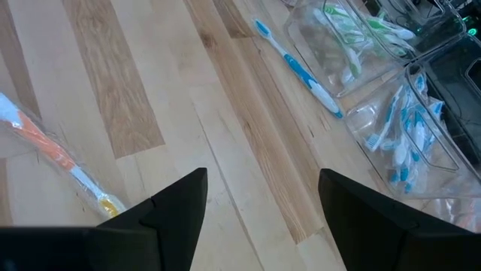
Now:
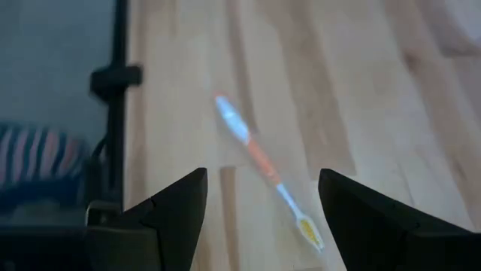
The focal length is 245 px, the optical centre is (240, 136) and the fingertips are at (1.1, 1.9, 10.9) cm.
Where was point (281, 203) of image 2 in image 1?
[76, 187]
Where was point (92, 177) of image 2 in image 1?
out of view
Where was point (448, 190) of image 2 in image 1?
[243, 146]
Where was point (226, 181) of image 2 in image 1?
out of view
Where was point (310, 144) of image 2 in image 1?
[112, 119]
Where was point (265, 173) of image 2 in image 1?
[51, 158]
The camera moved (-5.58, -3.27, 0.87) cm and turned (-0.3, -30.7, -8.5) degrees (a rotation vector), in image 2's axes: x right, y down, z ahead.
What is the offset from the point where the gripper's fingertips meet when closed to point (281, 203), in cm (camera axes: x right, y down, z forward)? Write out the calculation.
In image 1: (76, 187)
Lens distortion: small
With the camera's turn undone = (76, 187) rotated by (0.3, 30.7, 8.5) degrees = (222, 165)
Parallax in x = 222 - 281 = -59 px
Pixels from centre = 222 - 240 = -18 px
Depth = (focal length * move right - pixels from centre * move ahead) / parallax = (245 * (-5.58) - (-18) * 0.87) / (-59) = (-1367.1 - (-15.66)) / (-59) = -1351.44 / (-59) = 22.9 cm
Right of the camera = (x - centre x) * depth / focal length = (281 - 240) * 22.9 / 245 = 3.8 cm
Down from the camera = (y - centre y) * depth / focal length = (203 - 136) * 22.9 / 245 = 6.3 cm
From the fingertips = (right, down, depth) - fingertips = (3.8, 6.3, 22.9) - (1.1, 1.9, 10.9) = (2.7, 4.4, 12.0) cm
If I closed now, would that point be between the fingertips? no
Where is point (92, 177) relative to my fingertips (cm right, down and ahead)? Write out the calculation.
In image 1: out of view, so can't triangulate
Depth: about 21.5 cm
Right of the camera = (x - centre x) * depth / focal length = (92 - 240) * 21.5 / 245 = -13.0 cm
Down from the camera = (y - centre y) * depth / focal length = (177 - 136) * 21.5 / 245 = 3.6 cm
From the fingertips = (right, down, depth) - fingertips = (-13.0, 3.6, 21.5) - (1.1, 1.9, 10.9) = (-14.1, 1.7, 10.6) cm
If I closed now, would that point be between the fingertips? no
